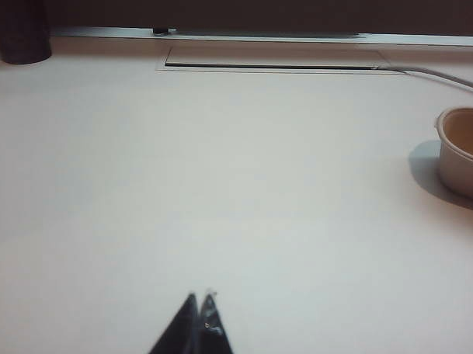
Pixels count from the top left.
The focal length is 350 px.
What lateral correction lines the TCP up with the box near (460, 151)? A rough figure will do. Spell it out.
one hundred ninety-one millimetres to the right
